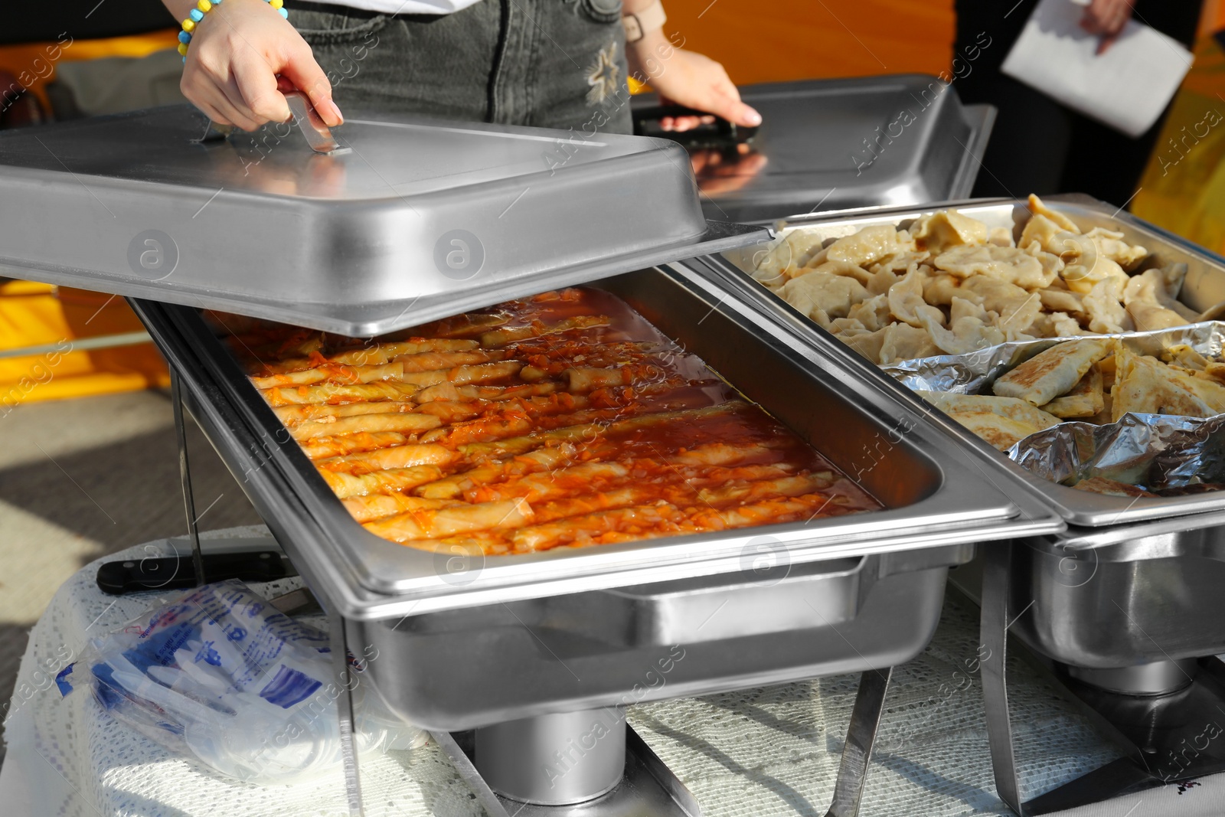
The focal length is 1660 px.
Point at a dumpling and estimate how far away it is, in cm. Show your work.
Position in the image: (991, 406)
Edge pixels: (916, 393), (1059, 419)
Apparent size = √((1059 − 916)² + (419 − 393)²) = 145 px
Real size ≈ 8.6 cm
Depth = focal length × real size ÷ apparent size = 1660 × 8.6 ÷ 145 = 98.5 cm
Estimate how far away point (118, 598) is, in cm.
108.4
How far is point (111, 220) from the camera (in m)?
0.887
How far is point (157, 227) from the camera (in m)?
0.878
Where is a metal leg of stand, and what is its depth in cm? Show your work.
Position in the image: (185, 475)
Edge pixels: (173, 370), (200, 583)
Apparent size = √((200 − 173)² + (583 − 370)²) = 215 px
Real size ≈ 13.5 cm
Depth = focal length × real size ÷ apparent size = 1660 × 13.5 ÷ 215 = 104.2 cm
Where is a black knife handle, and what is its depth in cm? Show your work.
Position in the image: (187, 572)
Edge pixels: (97, 580), (283, 563)
Apparent size = √((283 − 97)² + (580 − 563)²) = 187 px
Real size ≈ 12.5 cm
Depth = focal length × real size ÷ apparent size = 1660 × 12.5 ÷ 187 = 111.0 cm
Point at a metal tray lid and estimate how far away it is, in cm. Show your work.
Position in the image: (848, 147)
Edge pixels: (698, 171), (992, 122)
Apparent size = √((992 − 698)² + (171 − 122)²) = 298 px
Real size ≈ 25.0 cm
Depth = focal length × real size ÷ apparent size = 1660 × 25.0 ÷ 298 = 139.3 cm
